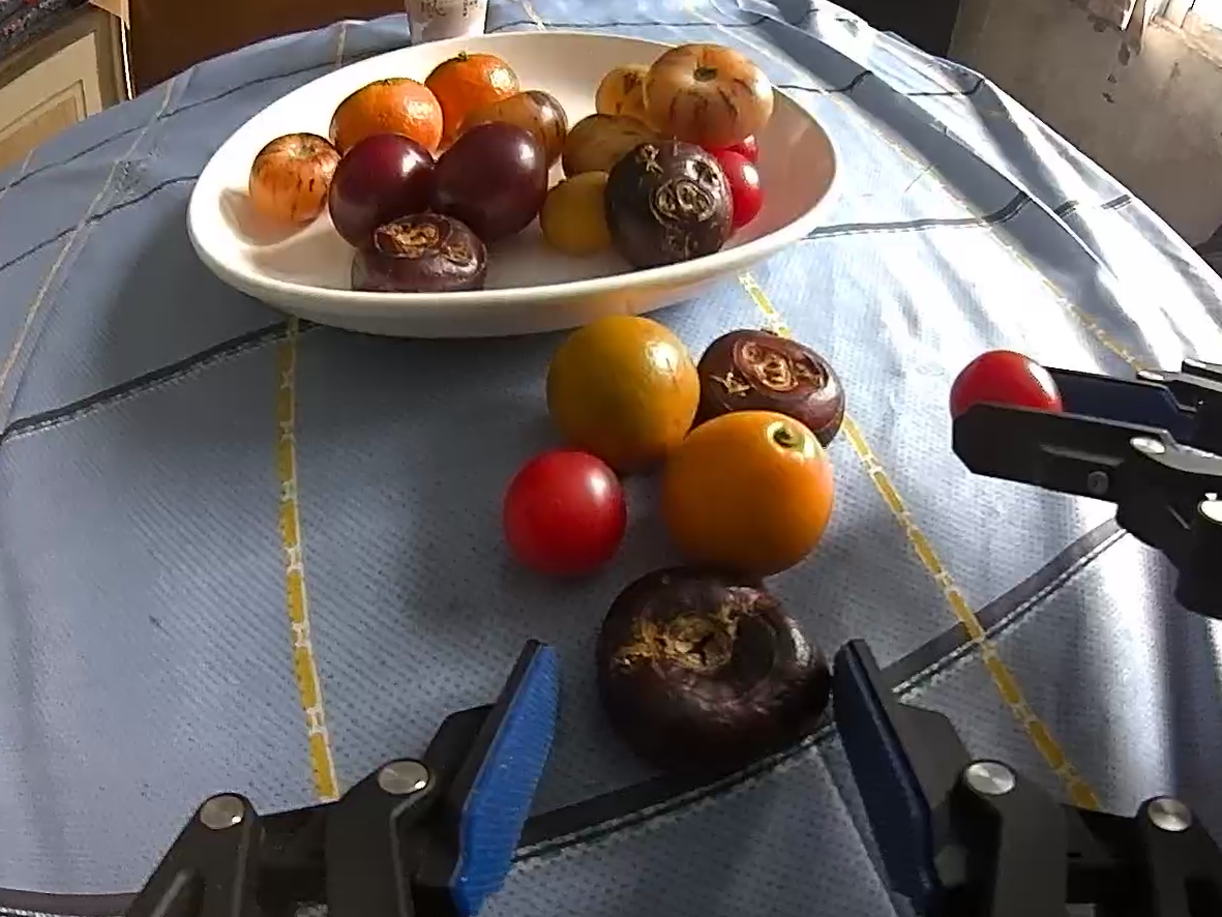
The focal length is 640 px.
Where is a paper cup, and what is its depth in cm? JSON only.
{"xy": [436, 15], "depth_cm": 31.5}
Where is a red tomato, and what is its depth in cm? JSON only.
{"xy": [562, 505], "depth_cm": 12.9}
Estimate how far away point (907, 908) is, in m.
0.111
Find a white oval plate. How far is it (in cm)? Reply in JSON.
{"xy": [804, 150], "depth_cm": 23.3}
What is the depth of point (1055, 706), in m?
0.142
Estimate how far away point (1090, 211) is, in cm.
31.7
